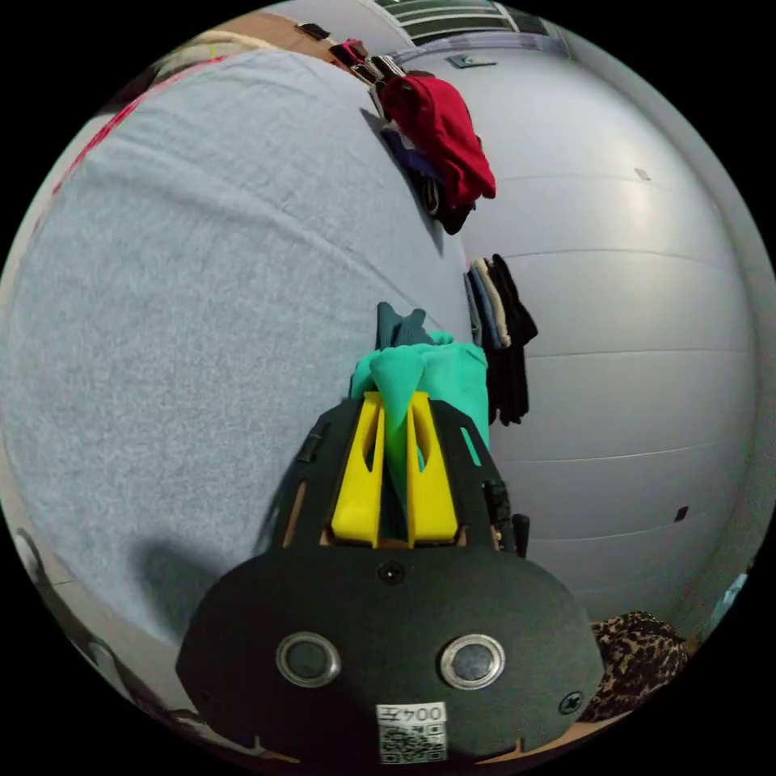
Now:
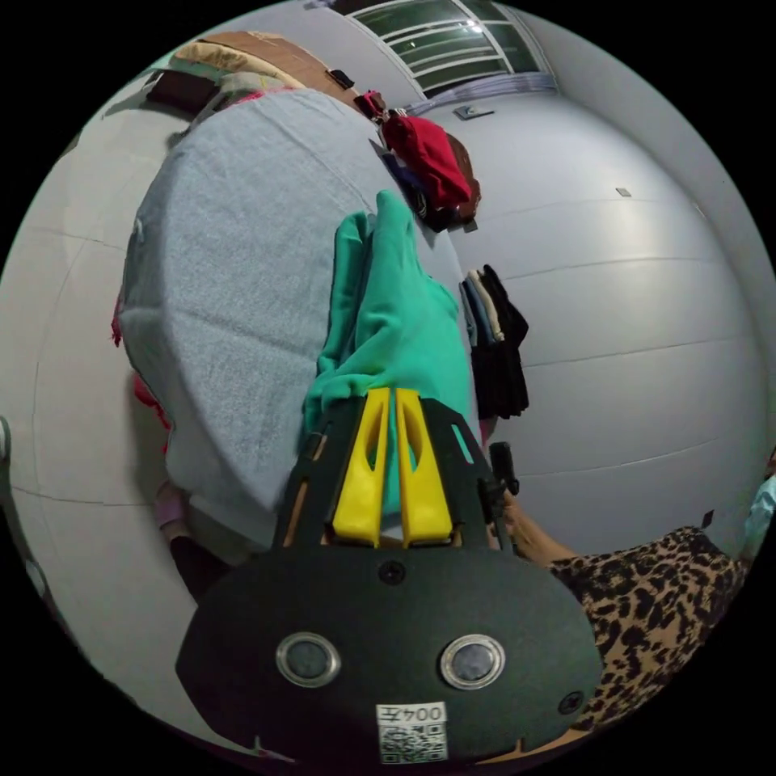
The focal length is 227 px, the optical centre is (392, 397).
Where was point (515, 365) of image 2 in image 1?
[519, 372]
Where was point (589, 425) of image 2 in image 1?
[583, 419]
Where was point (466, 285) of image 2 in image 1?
[472, 277]
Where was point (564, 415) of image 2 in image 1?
[560, 408]
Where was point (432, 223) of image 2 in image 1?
[444, 221]
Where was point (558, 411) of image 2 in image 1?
[554, 404]
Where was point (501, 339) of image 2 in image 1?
[508, 343]
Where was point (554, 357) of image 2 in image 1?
[556, 348]
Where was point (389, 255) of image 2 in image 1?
hidden
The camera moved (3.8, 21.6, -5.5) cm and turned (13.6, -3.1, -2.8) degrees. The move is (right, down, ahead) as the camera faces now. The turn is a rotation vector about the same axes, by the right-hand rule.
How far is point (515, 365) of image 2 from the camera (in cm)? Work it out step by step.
In image 1: (519, 372)
Lens distortion: too large to triangulate
Estimated depth ≈ 72.5 cm
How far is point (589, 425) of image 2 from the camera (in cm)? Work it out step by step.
In image 1: (583, 419)
Lens distortion: too large to triangulate
Estimated depth ≈ 81.9 cm
